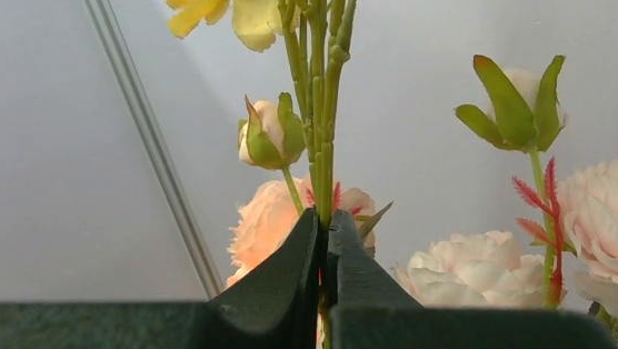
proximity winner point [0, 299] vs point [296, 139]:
point [296, 139]
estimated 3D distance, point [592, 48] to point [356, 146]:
9.8 inches
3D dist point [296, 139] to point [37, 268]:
31.8 inches
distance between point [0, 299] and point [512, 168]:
32.4 inches
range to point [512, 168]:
14.7 inches
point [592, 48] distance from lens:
12.1 inches
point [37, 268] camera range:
33.3 inches
